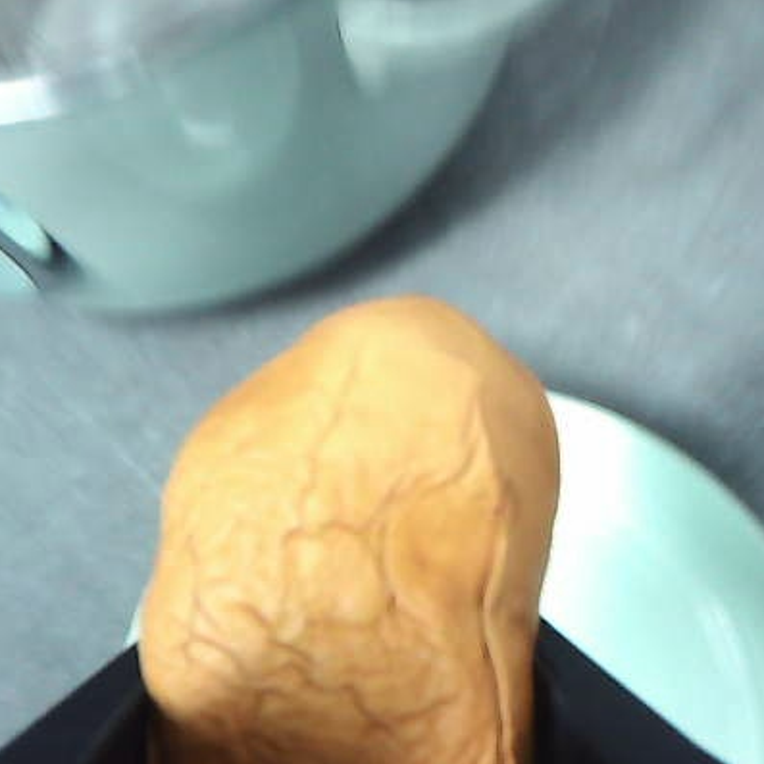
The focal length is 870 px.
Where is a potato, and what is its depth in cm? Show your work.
Location: (358, 505)
Endpoints: (150, 585), (535, 626)
Apparent size = √((535 − 150)² + (626 − 585)²) = 387 px
Real size ≈ 4.3 cm
Depth = focal length × real size ÷ apparent size = 870 × 4.3 ÷ 387 = 9.7 cm
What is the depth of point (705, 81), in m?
0.30
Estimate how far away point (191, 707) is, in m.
0.09
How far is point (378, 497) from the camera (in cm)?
9.0
